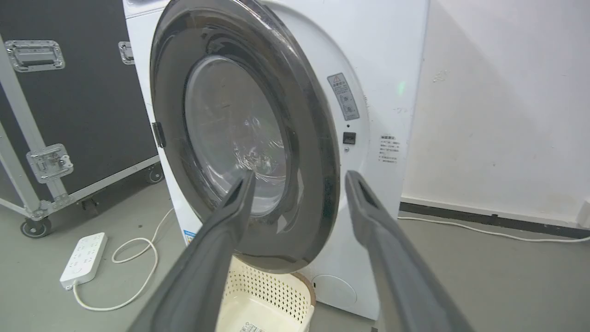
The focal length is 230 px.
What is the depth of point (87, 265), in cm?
74.8
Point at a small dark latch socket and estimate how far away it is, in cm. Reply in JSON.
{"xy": [349, 137], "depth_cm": 40.7}
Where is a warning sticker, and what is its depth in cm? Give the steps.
Location: (343, 96)
Edges: (334, 74), (353, 119)
Apparent span = sqrt((353 - 334)^2 + (119 - 74)^2) = 49 px
Actual span: about 8.2 cm
Depth = focal length * actual span / apparent span = 230 * 8.2 / 49 = 38.5 cm
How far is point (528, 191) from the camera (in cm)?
76.0
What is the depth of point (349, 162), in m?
0.423
